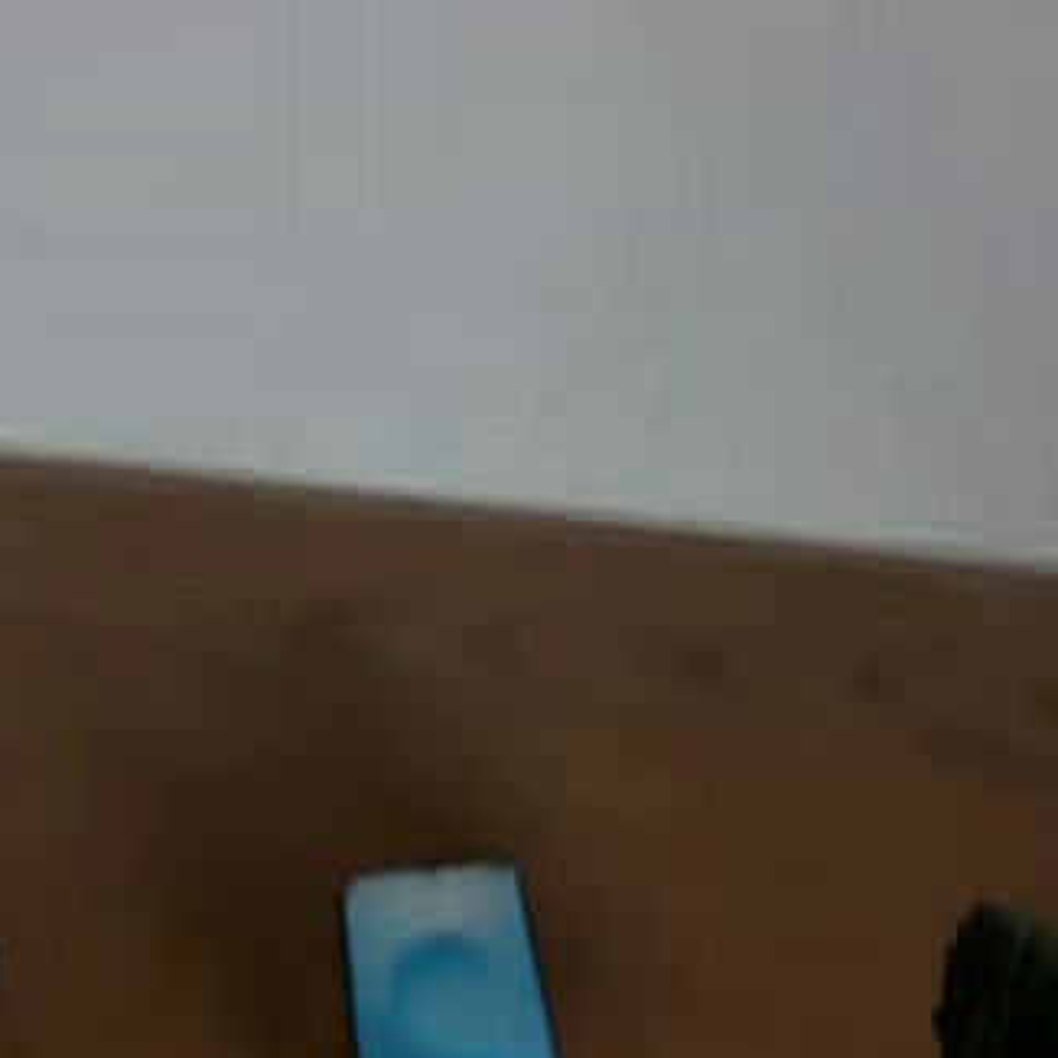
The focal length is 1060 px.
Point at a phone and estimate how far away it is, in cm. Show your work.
Location: (457, 1049)
Edges: (351, 1031), (546, 1014)
Size in pixels = √((546 − 351)² + (1031 − 1014)²) = 196 px
Real size ≈ 7.4 cm
Distance = focal length × real size / size in pixels = 1060 × 7.4 / 196 = 40.0 cm
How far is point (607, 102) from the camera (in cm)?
45.0
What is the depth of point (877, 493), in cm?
61.0
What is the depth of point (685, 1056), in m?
0.41
